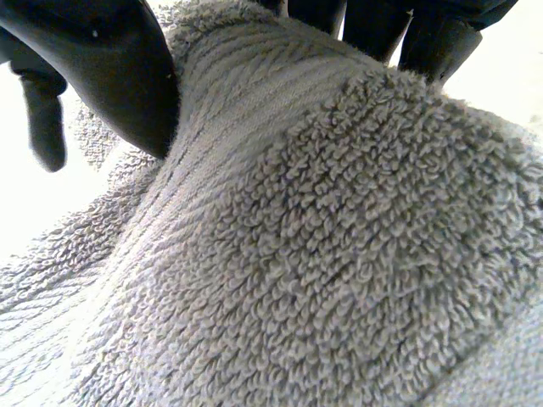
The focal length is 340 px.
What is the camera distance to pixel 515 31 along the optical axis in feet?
1.63

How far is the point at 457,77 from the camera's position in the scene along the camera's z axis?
0.57m

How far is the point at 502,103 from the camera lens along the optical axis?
0.53 m

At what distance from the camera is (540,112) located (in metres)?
0.49

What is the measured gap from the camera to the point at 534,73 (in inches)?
19.24

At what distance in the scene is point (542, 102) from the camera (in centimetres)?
48.9

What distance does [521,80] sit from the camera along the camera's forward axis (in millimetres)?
502

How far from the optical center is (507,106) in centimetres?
52.3
